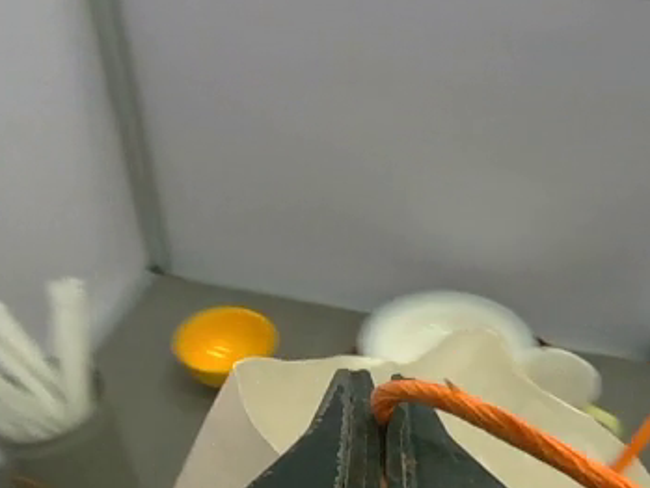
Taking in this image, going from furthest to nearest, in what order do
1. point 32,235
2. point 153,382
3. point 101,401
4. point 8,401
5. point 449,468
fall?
point 153,382, point 32,235, point 101,401, point 8,401, point 449,468

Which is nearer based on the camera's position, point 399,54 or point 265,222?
point 399,54

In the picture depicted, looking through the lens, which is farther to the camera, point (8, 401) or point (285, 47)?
point (285, 47)

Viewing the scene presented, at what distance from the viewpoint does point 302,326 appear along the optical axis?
0.992 meters

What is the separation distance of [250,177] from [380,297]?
0.238 meters

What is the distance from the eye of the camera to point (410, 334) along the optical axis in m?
0.909

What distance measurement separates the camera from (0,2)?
0.778m

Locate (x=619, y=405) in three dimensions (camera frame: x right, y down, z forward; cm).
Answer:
(35.7, 19.5, 84.6)

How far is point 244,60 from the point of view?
895 mm

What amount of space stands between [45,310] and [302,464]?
861 mm

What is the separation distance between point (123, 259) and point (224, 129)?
0.767 feet

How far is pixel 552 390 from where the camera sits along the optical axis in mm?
726

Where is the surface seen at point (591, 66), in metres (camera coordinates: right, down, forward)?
(0.279, -0.186, 0.755)

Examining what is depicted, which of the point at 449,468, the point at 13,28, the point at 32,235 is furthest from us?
the point at 32,235

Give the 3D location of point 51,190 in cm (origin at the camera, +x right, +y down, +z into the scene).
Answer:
(-31.1, -5.9, 87.5)

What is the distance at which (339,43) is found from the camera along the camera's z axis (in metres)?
0.841

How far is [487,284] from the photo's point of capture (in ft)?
3.096

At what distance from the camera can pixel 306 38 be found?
853 mm

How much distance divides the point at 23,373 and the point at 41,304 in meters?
0.211

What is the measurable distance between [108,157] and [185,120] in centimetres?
10.7

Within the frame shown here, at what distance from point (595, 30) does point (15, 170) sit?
0.626 meters

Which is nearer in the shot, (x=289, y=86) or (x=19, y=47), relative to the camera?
(x=19, y=47)

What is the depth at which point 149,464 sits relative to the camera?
0.809 m
